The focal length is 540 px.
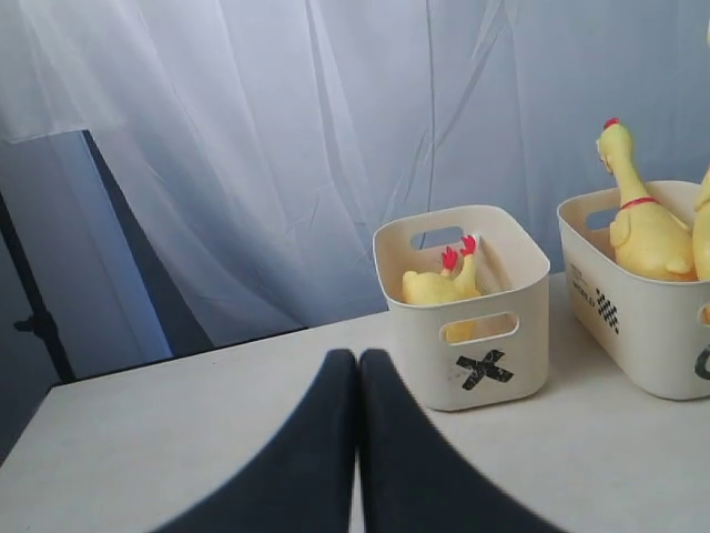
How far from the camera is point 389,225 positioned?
74.4 cm

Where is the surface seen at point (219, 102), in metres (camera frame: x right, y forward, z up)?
(-0.206, 0.844, 0.213)

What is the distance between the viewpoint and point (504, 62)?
32.53 inches

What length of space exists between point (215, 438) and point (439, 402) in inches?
10.43

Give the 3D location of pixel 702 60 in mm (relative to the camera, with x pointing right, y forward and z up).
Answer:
(531, 838, 275)

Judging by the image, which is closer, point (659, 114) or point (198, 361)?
point (198, 361)

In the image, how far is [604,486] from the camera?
19.09 inches

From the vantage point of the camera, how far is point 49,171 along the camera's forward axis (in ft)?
3.154

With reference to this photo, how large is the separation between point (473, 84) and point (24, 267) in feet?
2.433

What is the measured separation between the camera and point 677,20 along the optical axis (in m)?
0.812

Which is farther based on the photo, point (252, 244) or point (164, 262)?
point (164, 262)

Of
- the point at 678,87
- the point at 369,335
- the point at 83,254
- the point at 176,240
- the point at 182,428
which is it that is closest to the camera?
the point at 182,428

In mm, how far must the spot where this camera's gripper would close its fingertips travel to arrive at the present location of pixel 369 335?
661

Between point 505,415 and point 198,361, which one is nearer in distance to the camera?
point 505,415

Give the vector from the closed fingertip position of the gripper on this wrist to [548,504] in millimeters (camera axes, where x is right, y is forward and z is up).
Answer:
(168, 361, -197)

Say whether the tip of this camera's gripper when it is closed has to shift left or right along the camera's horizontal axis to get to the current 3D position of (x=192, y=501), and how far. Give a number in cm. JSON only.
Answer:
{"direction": "left", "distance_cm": 16.6}

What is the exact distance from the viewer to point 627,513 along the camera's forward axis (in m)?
0.458

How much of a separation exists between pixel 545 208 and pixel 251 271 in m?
0.540

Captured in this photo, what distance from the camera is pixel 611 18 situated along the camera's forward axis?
0.808 meters

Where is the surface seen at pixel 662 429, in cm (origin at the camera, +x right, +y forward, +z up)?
(29.7, 52.9, -18.0)

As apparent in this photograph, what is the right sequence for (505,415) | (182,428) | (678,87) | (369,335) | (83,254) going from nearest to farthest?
(505,415)
(182,428)
(369,335)
(678,87)
(83,254)

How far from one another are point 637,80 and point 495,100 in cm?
22.0

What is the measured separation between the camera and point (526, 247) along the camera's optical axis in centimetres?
64.0

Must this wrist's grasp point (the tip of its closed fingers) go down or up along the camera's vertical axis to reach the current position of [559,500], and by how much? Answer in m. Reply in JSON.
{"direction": "down", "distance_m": 0.194}

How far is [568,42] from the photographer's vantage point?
82.0 cm

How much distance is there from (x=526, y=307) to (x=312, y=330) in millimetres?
366

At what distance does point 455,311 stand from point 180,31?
57.9 cm
